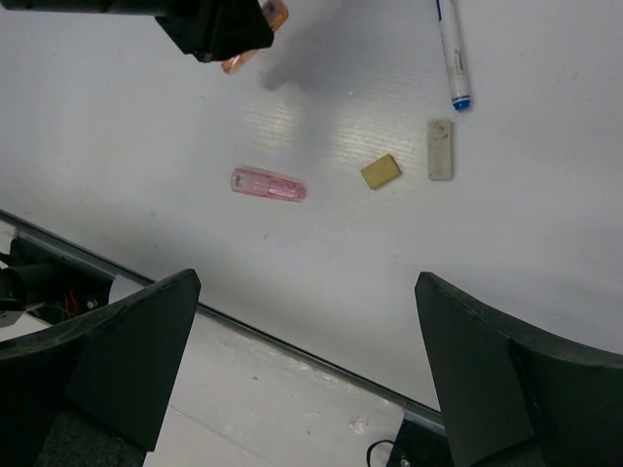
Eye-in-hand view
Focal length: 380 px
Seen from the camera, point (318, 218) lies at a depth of 40.6 cm.
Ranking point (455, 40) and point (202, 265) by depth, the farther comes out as point (202, 265).
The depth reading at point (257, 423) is 45.7 cm.
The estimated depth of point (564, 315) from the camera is 33.3 cm.
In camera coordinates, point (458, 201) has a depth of 35.5 cm.
